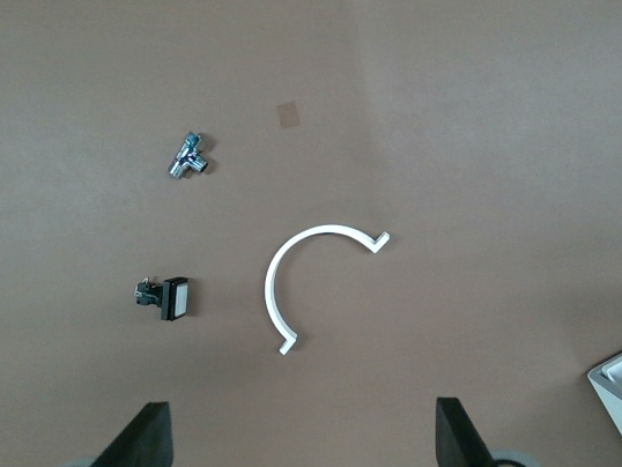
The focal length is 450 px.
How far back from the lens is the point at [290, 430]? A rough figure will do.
23 in.

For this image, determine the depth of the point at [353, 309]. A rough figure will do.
22 in.

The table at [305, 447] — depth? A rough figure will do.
23 in.

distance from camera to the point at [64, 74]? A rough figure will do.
22 in.

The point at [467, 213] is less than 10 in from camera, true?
No.

